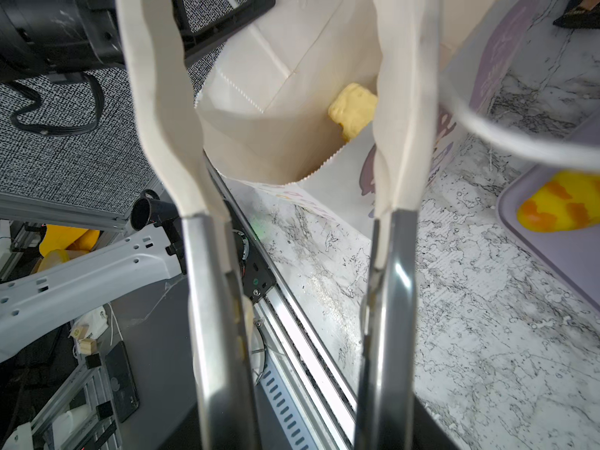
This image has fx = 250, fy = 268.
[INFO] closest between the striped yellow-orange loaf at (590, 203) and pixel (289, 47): pixel (289, 47)
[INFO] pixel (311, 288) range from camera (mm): 414
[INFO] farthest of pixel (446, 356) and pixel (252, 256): pixel (252, 256)
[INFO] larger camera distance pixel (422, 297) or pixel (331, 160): pixel (422, 297)
